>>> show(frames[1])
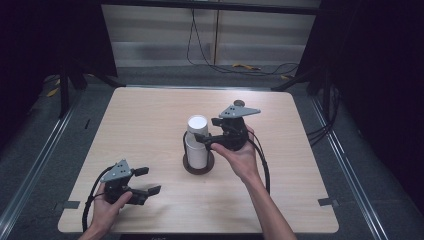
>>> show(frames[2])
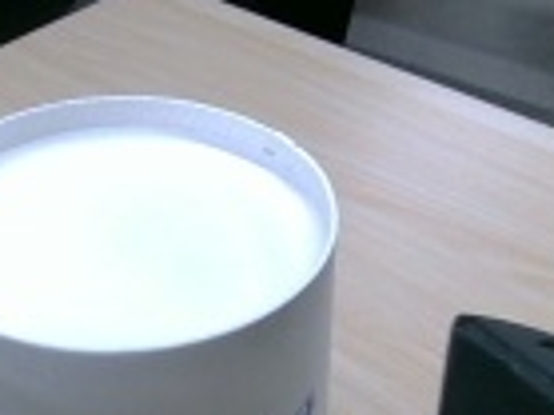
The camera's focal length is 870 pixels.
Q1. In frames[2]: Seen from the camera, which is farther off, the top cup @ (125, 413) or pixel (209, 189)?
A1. pixel (209, 189)

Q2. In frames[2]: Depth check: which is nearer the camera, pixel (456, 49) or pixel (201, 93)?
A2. pixel (201, 93)

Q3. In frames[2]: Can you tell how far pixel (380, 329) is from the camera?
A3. ~0.373 meters

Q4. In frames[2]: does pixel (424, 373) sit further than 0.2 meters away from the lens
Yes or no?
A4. yes

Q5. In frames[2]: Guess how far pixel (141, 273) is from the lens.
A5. ~0.104 meters

